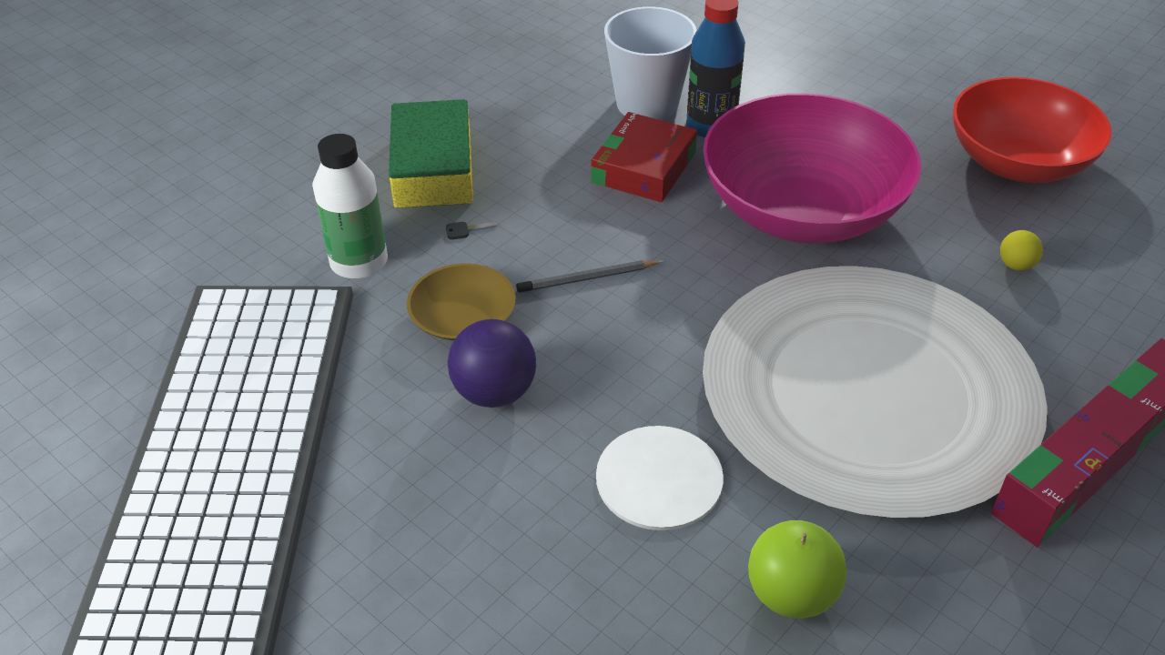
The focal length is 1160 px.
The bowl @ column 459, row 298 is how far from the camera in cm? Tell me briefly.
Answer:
About 97.0 cm from the camera.
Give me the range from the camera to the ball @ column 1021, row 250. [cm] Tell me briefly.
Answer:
I'd estimate 97.2 cm.
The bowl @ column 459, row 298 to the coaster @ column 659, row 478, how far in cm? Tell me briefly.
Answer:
About 24.5 cm apart.
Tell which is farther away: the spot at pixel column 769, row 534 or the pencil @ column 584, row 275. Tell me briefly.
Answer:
The more distant is the pencil @ column 584, row 275.
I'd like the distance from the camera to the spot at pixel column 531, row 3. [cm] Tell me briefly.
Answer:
Looks like 131.7 cm.
